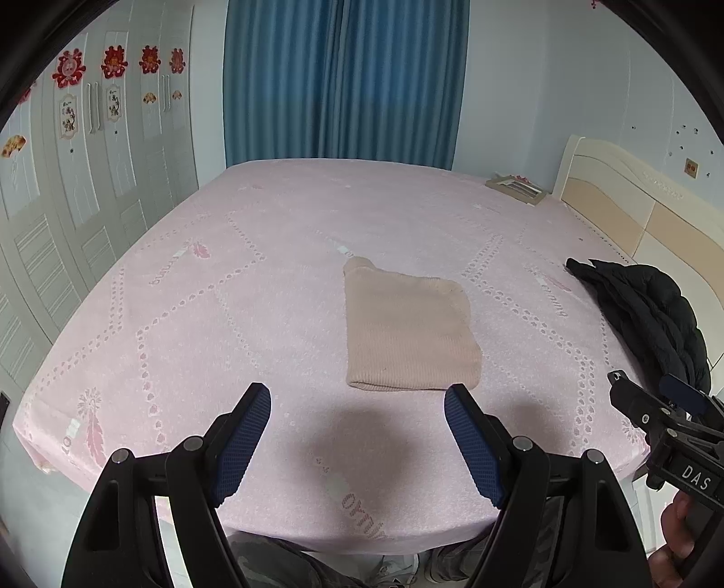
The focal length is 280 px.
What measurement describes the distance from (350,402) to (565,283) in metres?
0.755

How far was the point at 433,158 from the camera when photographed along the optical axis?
2038 millimetres

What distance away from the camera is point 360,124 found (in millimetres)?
1892

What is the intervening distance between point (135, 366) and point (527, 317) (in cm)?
81.6

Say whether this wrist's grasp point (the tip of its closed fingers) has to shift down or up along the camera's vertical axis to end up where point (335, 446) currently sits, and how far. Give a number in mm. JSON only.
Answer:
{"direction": "down", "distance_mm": 140}

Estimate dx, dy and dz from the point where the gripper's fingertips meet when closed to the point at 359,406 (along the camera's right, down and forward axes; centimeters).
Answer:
(0.1, 9.9, 24.1)

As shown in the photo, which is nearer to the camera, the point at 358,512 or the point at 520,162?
the point at 358,512

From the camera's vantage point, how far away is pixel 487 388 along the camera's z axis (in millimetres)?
409

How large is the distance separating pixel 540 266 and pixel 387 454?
0.761 meters

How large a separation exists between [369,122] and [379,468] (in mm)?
2317

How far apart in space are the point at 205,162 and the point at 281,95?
1.001m

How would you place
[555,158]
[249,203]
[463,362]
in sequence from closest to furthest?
[463,362] → [249,203] → [555,158]

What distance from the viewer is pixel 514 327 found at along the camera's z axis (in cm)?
52.7

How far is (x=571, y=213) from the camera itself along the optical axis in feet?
4.454

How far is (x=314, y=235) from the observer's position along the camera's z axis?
0.751 meters

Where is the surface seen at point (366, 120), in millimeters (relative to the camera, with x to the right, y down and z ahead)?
(56, -1520, 1864)

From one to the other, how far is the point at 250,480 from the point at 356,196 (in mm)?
986

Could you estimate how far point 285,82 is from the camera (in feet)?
5.377

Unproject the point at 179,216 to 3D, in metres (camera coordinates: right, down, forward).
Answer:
(-0.700, -0.367, 0.877)

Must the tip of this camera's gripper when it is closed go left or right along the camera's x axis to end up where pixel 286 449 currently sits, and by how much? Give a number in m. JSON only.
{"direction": "left", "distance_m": 0.094}

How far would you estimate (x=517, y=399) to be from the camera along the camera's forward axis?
0.394m

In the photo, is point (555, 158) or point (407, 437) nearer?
point (407, 437)

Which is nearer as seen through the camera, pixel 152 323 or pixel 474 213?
pixel 152 323

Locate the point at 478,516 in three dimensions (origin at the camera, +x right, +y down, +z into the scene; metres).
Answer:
(0.151, 0.260, 0.256)

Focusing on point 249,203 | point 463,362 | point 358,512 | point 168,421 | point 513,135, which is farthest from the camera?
point 513,135

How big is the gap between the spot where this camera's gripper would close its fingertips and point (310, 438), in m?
0.251

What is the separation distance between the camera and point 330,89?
1709 mm
